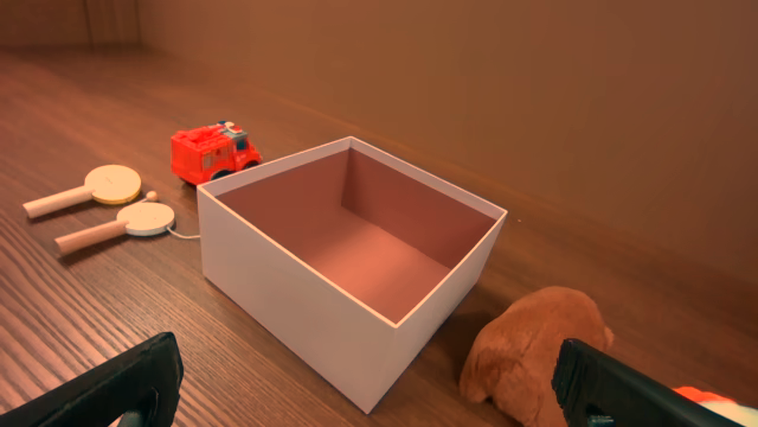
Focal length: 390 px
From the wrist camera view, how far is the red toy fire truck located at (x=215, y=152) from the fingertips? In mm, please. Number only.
376

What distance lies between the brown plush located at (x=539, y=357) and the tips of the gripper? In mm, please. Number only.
202

